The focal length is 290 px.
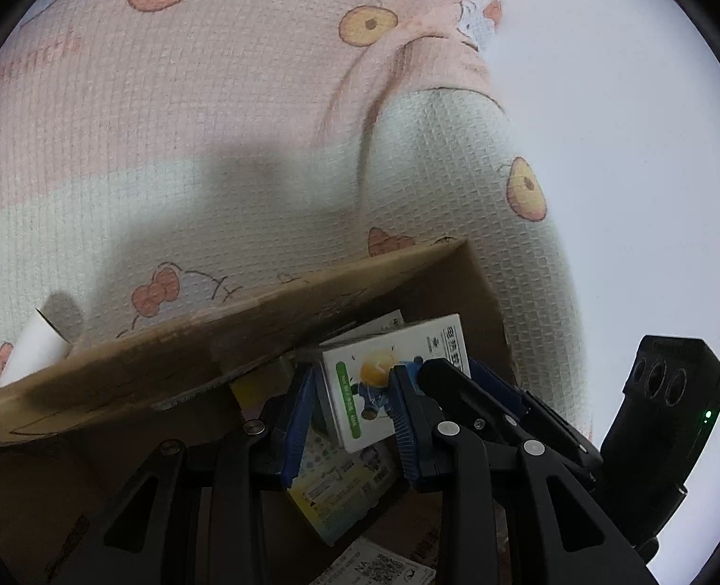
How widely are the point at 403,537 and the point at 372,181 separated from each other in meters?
0.323

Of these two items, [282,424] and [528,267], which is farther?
[528,267]

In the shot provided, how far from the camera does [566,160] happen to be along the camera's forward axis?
0.233m

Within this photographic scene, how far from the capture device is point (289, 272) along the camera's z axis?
29.8cm

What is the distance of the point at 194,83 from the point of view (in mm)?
172

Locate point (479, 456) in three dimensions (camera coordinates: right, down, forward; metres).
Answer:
(0.032, 0.043, 0.064)

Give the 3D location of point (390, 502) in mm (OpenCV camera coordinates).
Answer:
(31, 211, 235)

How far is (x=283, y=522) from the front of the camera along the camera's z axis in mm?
200

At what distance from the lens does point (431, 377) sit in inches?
5.62

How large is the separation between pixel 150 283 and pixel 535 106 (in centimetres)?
42.6

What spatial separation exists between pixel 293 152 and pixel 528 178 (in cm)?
23.5

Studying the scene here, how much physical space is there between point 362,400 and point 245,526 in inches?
3.53

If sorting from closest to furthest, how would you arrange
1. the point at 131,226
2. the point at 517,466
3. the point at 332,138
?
1. the point at 517,466
2. the point at 131,226
3. the point at 332,138

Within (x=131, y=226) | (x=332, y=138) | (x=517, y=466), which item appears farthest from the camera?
(x=332, y=138)

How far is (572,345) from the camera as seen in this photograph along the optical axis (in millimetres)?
195

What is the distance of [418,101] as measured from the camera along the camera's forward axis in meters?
0.213

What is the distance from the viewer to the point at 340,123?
25.4 centimetres

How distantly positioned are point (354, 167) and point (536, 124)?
20.8 centimetres

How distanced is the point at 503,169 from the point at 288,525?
0.370 meters

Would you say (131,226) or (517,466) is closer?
(517,466)

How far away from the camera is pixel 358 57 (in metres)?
0.215

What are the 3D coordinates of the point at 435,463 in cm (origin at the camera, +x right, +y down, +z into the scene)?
(2.1, 4.6, 6.7)
